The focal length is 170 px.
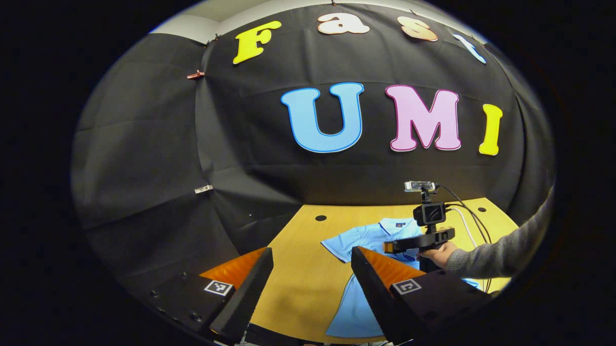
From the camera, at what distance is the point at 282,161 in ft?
2.462

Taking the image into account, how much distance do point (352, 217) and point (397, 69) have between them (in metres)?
0.783

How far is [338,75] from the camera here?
543 millimetres

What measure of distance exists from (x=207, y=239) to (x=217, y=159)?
455mm

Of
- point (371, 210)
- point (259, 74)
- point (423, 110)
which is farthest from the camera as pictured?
point (371, 210)

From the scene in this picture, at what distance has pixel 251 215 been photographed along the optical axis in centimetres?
83.2

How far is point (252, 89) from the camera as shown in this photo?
2.060 ft

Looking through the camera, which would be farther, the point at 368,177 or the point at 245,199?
the point at 245,199

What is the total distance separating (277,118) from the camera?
2.162ft

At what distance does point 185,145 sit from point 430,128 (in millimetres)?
1072

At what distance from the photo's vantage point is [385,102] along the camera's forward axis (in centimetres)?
53.7

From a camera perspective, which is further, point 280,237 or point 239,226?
point 239,226

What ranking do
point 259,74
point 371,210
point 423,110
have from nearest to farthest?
point 423,110
point 259,74
point 371,210

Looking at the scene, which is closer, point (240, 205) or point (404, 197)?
point (404, 197)

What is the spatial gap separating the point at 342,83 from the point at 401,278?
0.686 metres

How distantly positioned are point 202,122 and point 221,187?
15.30 inches

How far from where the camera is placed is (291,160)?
2.430 feet

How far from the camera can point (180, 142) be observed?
0.563 meters

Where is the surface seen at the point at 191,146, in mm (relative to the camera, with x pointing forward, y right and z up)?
(613, -552, 145)

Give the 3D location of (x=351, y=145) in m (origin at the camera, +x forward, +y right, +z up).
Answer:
(0.636, 0.176, 0.127)

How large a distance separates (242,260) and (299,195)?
73.6 centimetres

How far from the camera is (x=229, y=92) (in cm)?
64.8

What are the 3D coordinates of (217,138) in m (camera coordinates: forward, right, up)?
(0.708, -0.454, 0.198)
